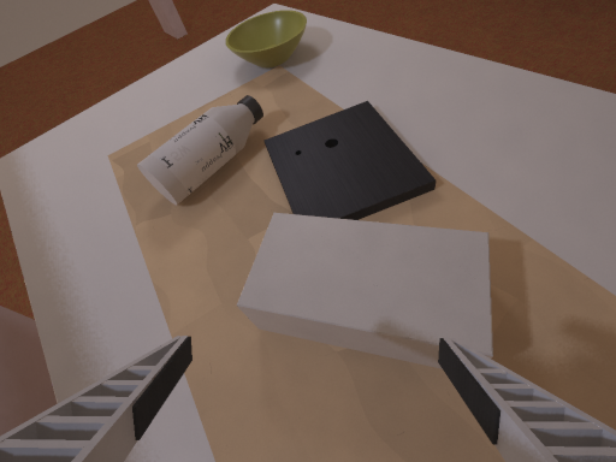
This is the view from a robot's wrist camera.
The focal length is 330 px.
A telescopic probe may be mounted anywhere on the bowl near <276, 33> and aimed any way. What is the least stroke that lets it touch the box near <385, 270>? 29 cm
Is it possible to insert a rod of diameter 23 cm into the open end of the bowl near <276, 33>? no
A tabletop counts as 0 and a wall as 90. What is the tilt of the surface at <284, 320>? 89°
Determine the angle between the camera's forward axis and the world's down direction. 37°
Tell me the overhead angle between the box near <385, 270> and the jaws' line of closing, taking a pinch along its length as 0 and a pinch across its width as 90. 15°
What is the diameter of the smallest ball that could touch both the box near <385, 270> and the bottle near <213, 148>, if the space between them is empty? 12 cm
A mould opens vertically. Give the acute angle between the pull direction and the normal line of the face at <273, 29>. 49°
